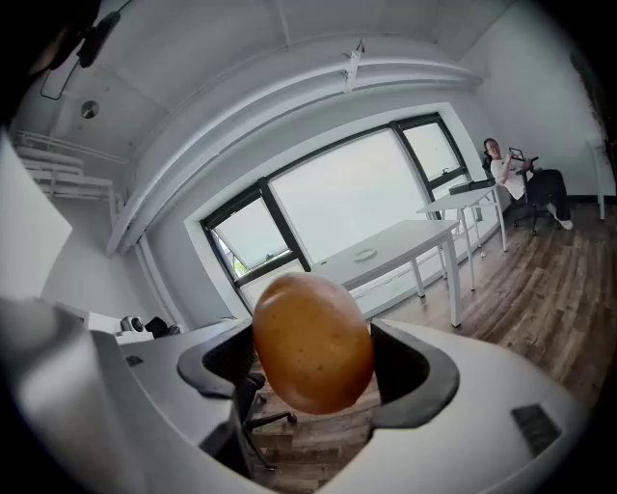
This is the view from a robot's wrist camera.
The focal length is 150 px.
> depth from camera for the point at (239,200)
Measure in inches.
58.8 in.
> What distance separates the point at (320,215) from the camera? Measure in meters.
1.555 m.
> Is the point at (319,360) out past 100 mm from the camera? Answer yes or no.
No.
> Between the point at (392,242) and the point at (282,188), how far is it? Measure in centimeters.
123.9 cm.
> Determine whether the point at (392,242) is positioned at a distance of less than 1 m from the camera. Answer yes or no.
Yes.
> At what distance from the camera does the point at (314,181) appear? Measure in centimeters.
150.5 cm.
